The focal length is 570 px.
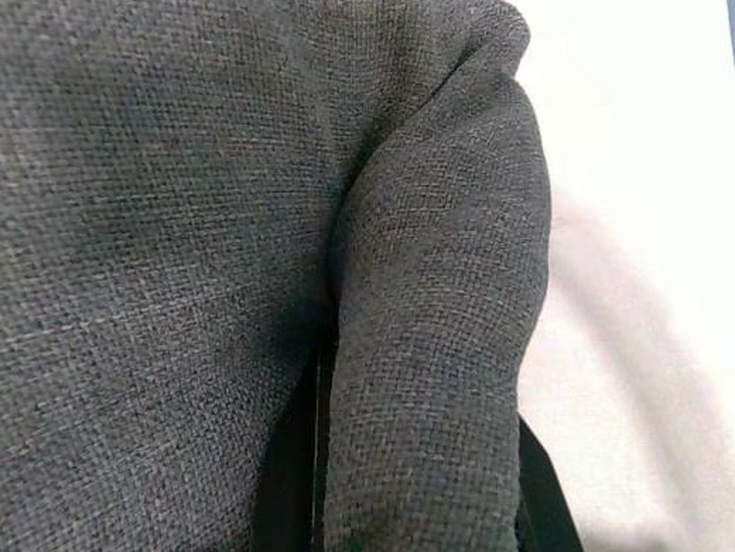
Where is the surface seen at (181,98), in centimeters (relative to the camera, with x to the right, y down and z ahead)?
(-2.2, -2.1, 6.6)

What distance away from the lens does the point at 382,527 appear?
0.191ft

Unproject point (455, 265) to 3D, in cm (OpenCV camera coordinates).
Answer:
(1.1, -0.1, 7.3)

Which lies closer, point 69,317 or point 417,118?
point 69,317

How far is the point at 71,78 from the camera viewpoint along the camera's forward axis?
60mm

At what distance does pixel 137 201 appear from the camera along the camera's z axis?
6.6 centimetres

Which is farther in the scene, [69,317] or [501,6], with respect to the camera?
[501,6]

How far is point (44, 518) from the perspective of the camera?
0.063 metres

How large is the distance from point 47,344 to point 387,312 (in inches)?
1.55

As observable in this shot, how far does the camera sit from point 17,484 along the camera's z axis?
61 millimetres

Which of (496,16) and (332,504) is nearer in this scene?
(332,504)

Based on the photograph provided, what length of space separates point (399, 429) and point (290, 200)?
38mm

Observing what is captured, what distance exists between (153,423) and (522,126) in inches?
2.87

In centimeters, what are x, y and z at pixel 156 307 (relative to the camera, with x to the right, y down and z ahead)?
(-2.7, 0.4, 7.1)

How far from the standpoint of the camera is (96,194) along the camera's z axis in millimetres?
63

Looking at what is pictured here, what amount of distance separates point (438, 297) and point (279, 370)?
3.0cm

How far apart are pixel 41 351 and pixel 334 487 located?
3.6 centimetres

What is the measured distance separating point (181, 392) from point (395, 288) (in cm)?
3.1

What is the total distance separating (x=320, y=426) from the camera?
0.253 feet

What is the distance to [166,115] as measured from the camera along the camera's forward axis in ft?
0.216

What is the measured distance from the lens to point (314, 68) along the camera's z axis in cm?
8.3
